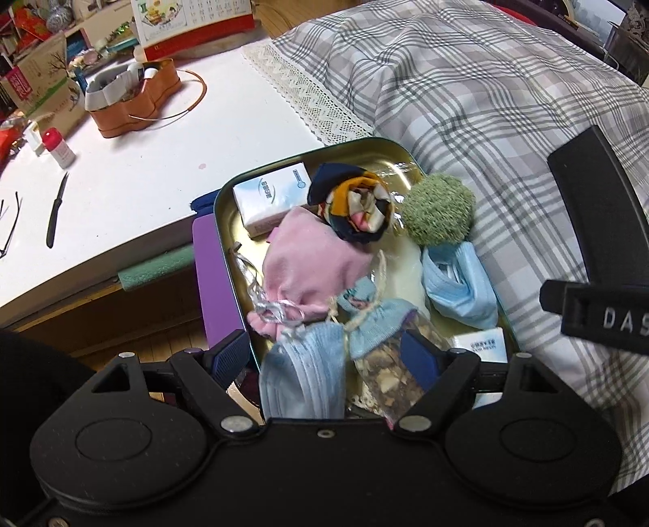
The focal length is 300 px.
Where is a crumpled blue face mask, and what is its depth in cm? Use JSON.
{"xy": [304, 377], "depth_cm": 16.2}
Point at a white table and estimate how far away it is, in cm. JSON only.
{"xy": [134, 174], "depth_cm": 34.9}
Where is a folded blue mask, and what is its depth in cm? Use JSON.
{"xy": [463, 283], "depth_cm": 22.3}
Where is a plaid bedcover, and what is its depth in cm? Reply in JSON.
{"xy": [466, 81], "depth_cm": 28.1}
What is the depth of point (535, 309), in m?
0.207
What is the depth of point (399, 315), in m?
0.187
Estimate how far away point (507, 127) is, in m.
0.258
